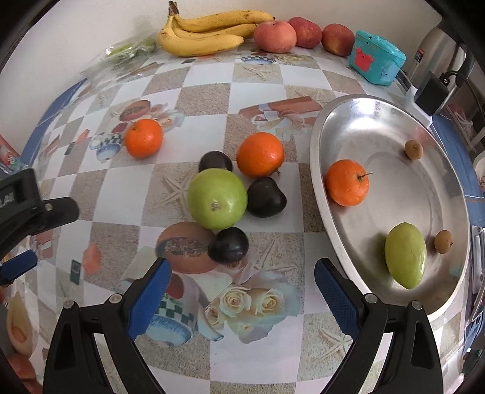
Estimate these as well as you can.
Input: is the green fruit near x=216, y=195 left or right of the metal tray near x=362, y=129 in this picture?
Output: left
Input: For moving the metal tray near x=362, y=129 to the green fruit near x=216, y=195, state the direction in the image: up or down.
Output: down
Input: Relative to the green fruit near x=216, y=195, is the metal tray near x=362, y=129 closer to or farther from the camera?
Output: farther
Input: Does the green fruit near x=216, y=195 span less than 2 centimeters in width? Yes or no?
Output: No
